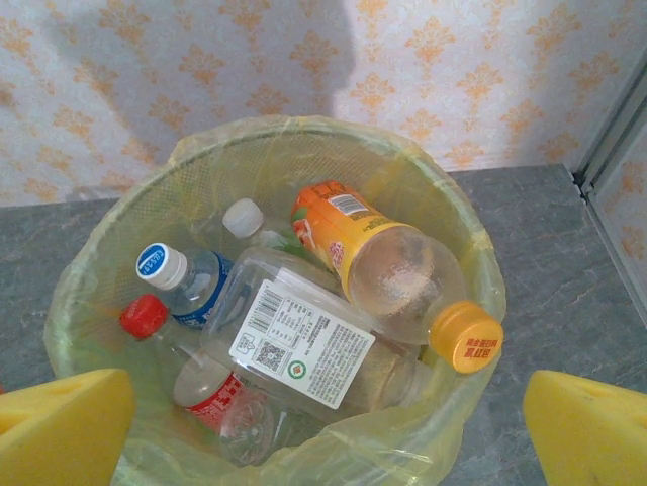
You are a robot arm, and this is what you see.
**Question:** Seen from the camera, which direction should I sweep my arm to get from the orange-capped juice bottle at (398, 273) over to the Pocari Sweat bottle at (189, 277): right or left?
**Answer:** left

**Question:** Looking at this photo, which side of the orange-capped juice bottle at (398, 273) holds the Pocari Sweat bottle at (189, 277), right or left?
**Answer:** left

